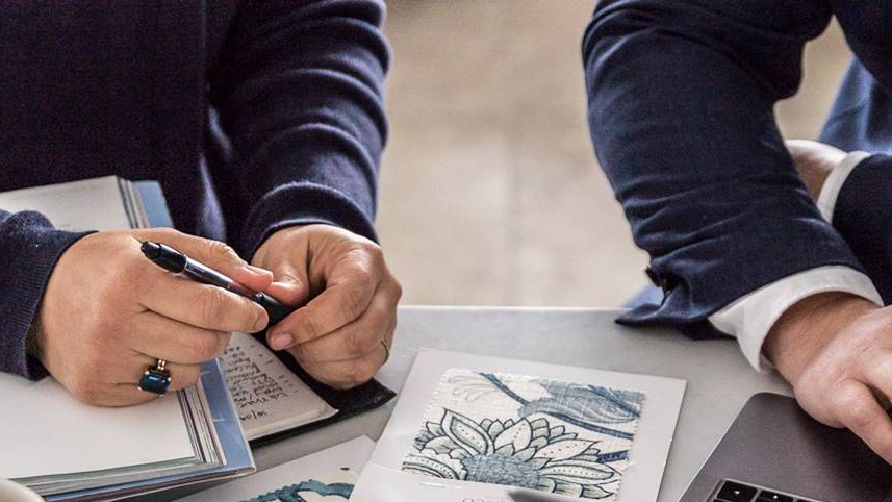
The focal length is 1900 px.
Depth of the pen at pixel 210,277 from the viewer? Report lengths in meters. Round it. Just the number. 0.94
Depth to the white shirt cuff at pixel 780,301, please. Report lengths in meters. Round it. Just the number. 1.03
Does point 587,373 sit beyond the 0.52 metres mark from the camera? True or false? True.
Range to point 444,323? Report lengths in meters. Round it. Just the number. 1.08
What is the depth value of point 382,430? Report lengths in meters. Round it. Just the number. 0.98
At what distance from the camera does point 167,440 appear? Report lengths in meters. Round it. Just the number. 0.92
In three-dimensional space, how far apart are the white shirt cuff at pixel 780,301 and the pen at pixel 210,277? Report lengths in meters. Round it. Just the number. 0.31
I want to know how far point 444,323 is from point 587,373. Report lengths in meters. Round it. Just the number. 0.10
